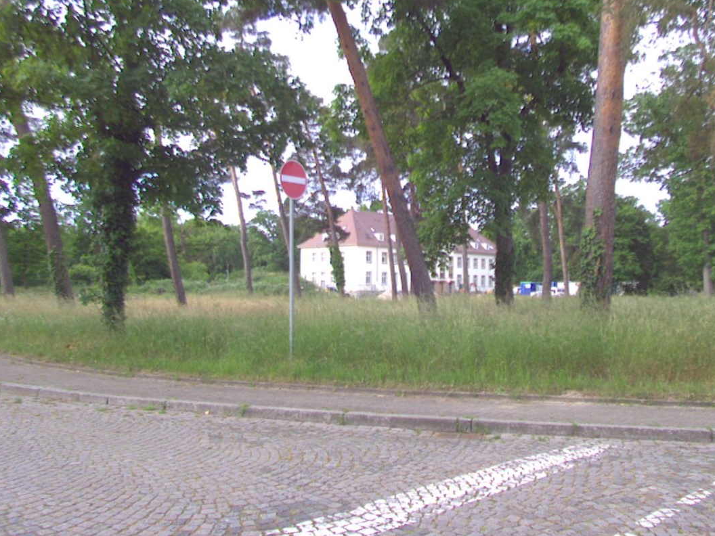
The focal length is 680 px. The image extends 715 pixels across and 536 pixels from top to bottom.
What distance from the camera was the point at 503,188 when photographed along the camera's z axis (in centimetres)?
1973

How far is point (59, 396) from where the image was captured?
9.71 meters

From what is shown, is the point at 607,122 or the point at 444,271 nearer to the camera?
the point at 607,122

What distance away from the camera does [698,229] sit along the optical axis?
66.9m

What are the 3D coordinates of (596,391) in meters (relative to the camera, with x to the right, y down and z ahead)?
(3.13, 1.56, 8.66)

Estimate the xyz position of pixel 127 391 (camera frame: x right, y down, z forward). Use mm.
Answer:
(-3275, 1724, 9814)

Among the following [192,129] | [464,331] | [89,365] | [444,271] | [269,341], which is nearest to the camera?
[464,331]

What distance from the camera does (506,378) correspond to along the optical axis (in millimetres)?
9054

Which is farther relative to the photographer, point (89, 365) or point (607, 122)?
point (607, 122)

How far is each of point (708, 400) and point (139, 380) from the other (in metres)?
8.13

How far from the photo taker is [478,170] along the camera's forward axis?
20038 mm

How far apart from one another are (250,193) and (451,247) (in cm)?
3780

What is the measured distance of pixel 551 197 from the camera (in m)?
23.4

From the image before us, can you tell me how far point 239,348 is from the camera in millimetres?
11139

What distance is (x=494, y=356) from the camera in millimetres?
9408

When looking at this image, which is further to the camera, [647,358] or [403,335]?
[403,335]

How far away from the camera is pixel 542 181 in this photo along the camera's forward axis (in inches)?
931

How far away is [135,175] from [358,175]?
43.6 meters

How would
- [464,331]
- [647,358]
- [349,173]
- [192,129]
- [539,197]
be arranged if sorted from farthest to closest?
[349,173], [539,197], [192,129], [464,331], [647,358]

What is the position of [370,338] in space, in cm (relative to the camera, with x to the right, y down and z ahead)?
(19, 99, 983)

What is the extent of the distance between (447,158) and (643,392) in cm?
1479

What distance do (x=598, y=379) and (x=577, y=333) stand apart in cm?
74

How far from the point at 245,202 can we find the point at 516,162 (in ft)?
118
